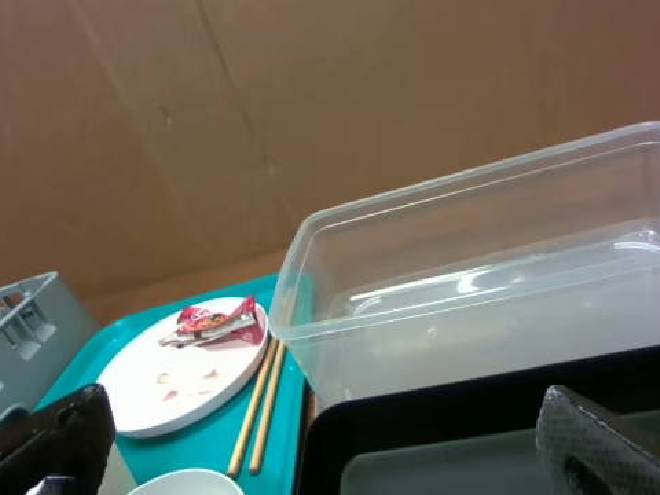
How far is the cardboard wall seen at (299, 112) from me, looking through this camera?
0.567 metres
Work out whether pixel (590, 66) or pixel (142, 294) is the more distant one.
pixel (142, 294)
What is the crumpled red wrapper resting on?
A white plate
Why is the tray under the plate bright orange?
The tray under the plate is actually teal, not orange.
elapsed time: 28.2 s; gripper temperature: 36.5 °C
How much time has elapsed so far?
The elapsed time is 28.2 s.
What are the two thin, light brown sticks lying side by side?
They look like a pair of wooden chopsticks.
